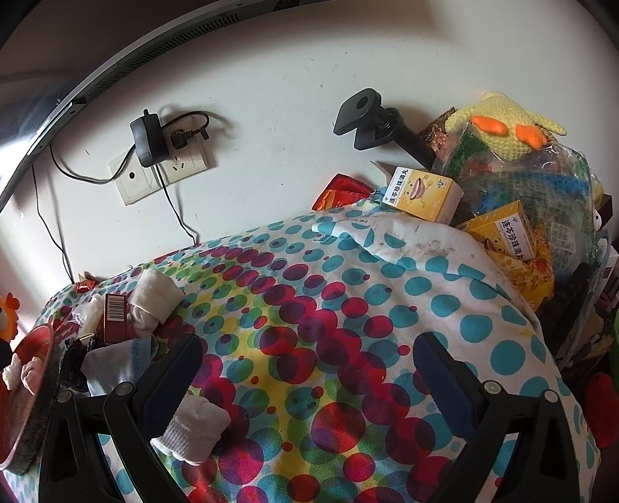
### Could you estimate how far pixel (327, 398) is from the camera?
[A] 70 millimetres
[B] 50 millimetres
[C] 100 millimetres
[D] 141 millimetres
D

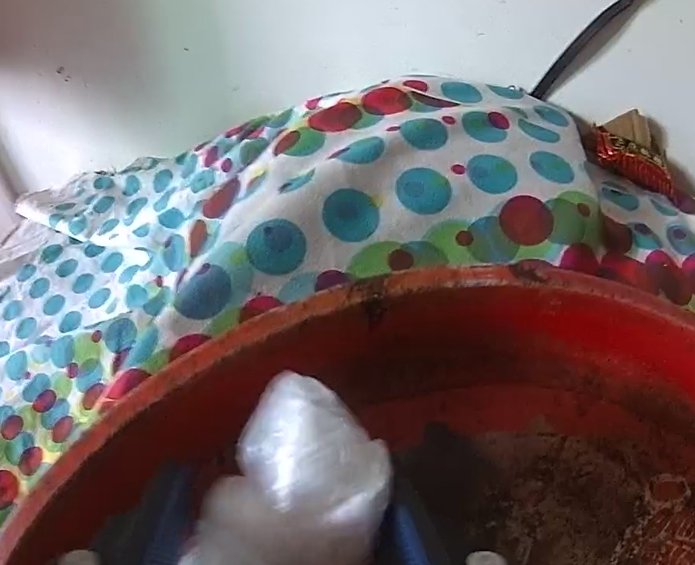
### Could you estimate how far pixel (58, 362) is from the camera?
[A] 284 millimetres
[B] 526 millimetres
A

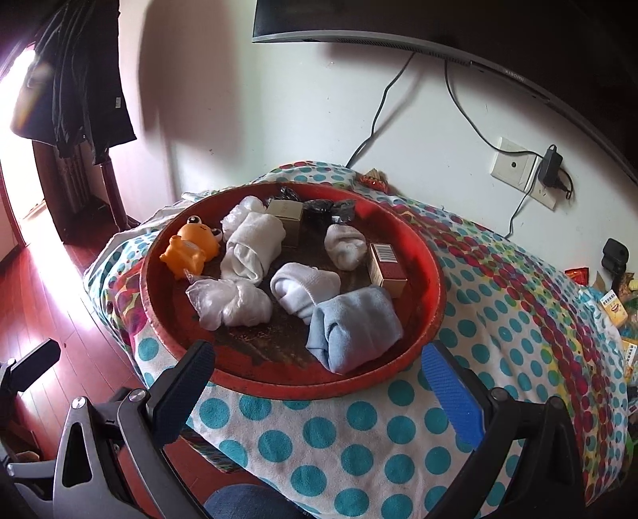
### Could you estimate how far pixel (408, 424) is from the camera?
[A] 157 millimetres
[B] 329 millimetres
A

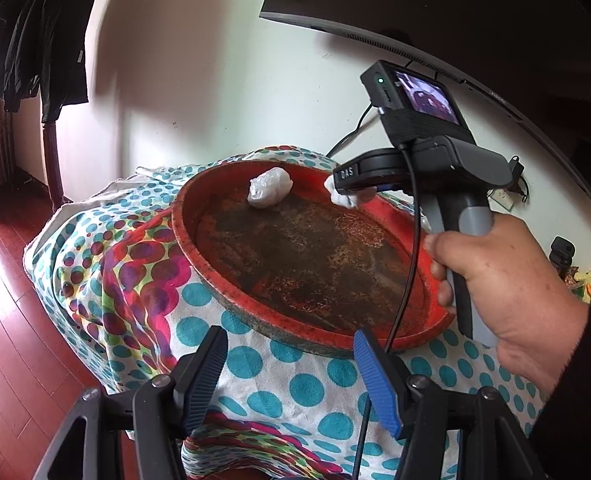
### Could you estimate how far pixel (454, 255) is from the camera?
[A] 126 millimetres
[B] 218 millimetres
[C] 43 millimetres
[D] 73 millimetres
A

